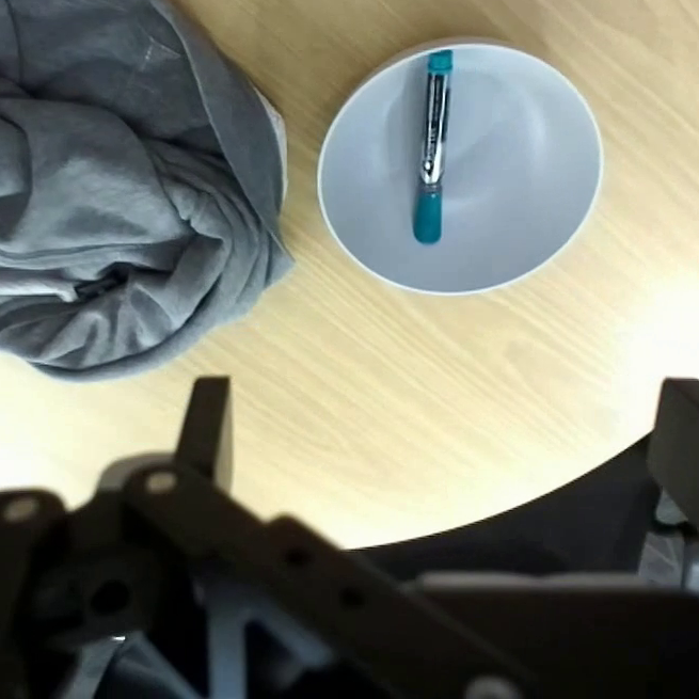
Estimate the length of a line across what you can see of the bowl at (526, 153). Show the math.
Real size ≈ 16.6 cm
Edge pixels: (368, 77), (550, 259)
Size in the image = √((550 − 368)² + (259 − 77)²) = 257 px
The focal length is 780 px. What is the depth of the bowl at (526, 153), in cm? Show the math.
Depth = focal length × real size ÷ size in the image = 780 × 16.6 ÷ 257 = 50.4 cm
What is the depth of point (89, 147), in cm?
47.7
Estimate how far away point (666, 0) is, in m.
0.47
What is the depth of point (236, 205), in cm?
51.8
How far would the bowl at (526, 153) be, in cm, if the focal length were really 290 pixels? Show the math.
Depth = focal length × real size ÷ size in the image = 290 × 16.6 ÷ 257 = 18.7 cm
